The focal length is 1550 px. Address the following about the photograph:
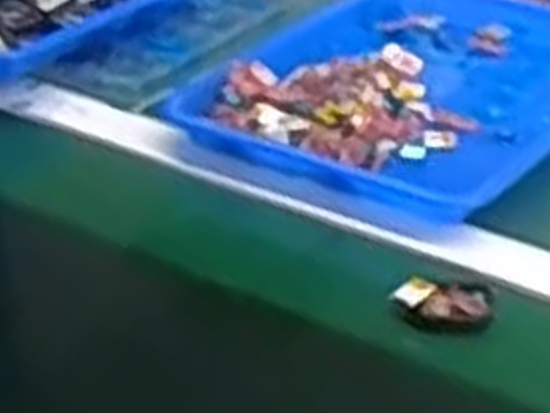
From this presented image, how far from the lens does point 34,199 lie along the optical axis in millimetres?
1052

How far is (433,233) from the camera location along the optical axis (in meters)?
0.939

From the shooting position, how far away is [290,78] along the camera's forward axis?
1.063 meters

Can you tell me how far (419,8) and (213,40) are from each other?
159mm

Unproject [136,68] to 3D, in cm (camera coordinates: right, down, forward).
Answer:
(-10.0, -9.9, 111.4)

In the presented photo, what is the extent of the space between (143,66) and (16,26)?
99mm

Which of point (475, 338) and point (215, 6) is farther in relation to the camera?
point (215, 6)

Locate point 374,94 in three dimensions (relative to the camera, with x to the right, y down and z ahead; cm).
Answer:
(6.6, -7.5, 105.1)

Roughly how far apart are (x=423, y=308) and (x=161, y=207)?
0.277m

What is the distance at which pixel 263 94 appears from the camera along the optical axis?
1.033m

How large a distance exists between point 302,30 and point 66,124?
0.184 m

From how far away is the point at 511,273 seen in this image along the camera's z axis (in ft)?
3.012

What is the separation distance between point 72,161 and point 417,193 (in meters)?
0.263

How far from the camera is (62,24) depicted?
3.693ft

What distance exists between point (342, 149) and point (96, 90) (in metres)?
0.203

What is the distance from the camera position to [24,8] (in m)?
1.145

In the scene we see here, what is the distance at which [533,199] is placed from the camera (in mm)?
1085

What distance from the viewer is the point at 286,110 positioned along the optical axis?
101.6cm

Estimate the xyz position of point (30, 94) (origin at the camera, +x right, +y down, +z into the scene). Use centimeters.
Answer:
(-17.1, -7.9, 108.4)
